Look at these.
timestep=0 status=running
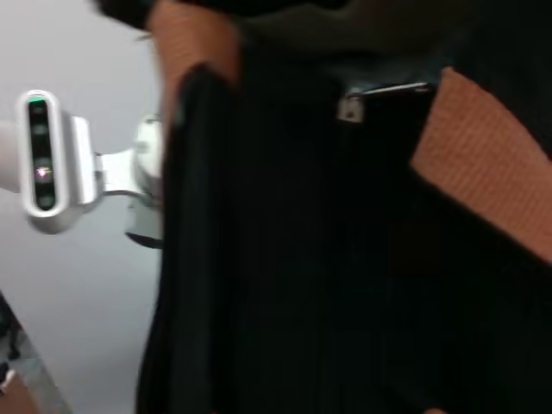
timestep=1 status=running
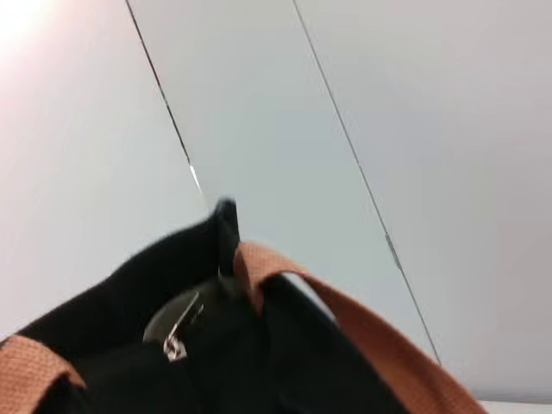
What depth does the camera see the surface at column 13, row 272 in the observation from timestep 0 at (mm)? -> around 786 mm
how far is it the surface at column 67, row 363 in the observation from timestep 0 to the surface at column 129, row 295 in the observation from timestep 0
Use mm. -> around 142 mm
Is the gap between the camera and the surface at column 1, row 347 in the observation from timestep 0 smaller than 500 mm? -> no
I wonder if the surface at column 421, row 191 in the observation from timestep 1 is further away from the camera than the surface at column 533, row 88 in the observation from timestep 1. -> yes
